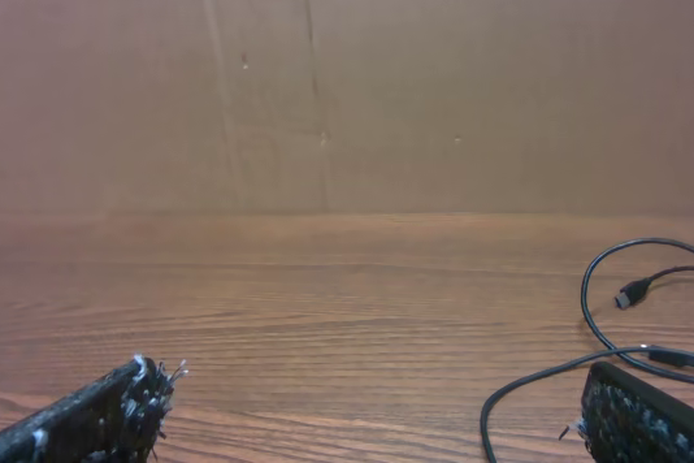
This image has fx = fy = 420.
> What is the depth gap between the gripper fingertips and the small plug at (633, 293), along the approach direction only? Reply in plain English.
The along-axis distance from the fingertips to the small plug at (633, 293) works out to 27.8 cm.
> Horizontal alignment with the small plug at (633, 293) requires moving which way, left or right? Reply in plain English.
Measured against the claw, the small plug at (633, 293) lies right.
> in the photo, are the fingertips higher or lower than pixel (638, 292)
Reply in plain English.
In the photo, the fingertips appear lower than pixel (638, 292).
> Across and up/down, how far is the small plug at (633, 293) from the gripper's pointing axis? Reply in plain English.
In gripper coordinates, pointing the fingers straight at the small plug at (633, 293) calls for a shift of 24.8 cm to the right and 15.9 cm down.
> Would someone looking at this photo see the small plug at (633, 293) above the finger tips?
Yes.
